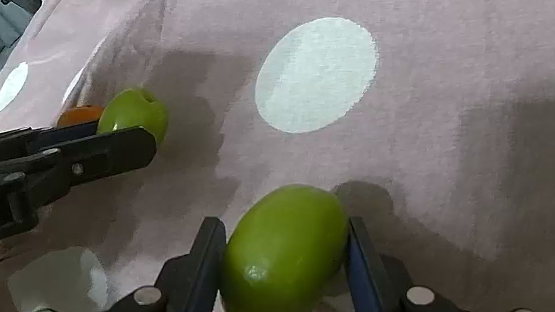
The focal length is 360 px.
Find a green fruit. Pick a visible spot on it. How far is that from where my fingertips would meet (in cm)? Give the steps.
Where the fingertips would meet: at (289, 236), depth: about 12.9 cm
Green fruit: at (286, 245), depth: about 9.6 cm
Forward = object depth - fingertip depth = 9.6 - 12.9 = -3.3 cm
Right of the fingertips: about -0.1 cm
Down from the fingertips: about -0.7 cm
Distance = sqrt(forward^2 + right^2 + down^2) = sqrt((-3.3)^2 + (-0.1)^2 + (-0.7)^2) = 3.4 cm
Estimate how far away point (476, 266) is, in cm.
10.4
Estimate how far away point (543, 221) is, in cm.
9.1
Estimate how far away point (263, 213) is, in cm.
10.6
